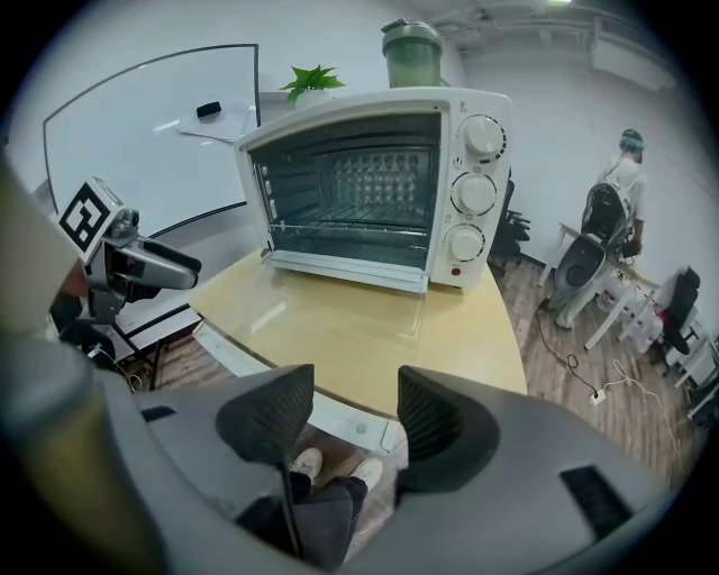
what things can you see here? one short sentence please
there's a toaster oven on a wooden table, a green plant, a cup with a lid, a whiteboard, a person with a backpack and some gripper jaws.

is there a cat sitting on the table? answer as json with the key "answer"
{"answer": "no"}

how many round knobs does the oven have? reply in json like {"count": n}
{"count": 3}

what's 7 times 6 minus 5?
it's 37

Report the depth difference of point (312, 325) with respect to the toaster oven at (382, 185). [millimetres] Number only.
-187

